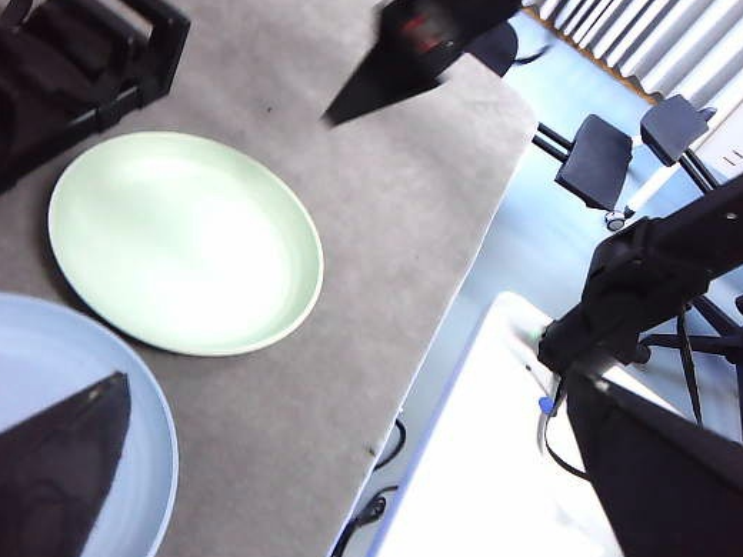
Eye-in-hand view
I'd like to know the width of the green plate. Round it. 8 inches
